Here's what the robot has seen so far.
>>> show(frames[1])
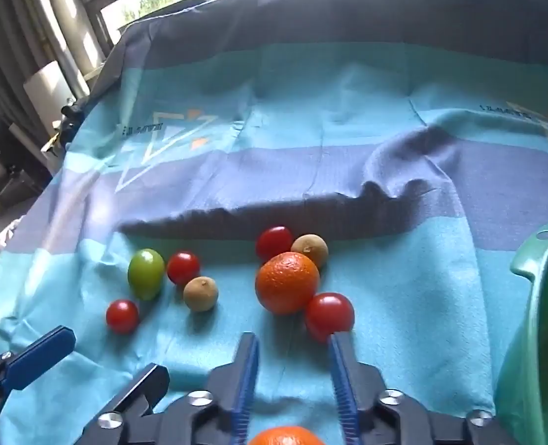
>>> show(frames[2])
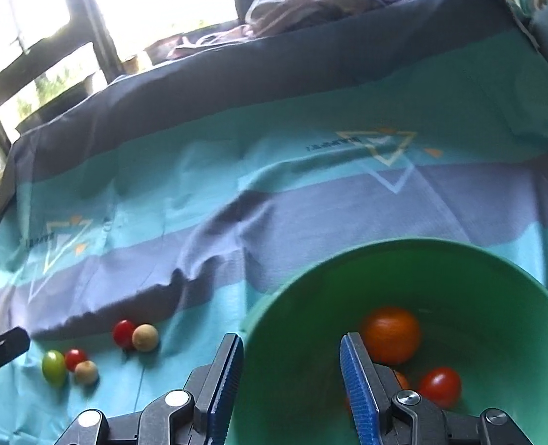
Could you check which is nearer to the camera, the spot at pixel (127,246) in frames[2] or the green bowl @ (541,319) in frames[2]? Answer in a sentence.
That would be the green bowl @ (541,319) in frames[2].
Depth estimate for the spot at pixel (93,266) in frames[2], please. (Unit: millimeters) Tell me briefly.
About 385 millimeters from the camera.
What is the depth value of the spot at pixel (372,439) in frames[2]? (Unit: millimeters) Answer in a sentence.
It's about 60 millimeters away.
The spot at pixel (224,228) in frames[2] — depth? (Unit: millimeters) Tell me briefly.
350 millimeters or so.
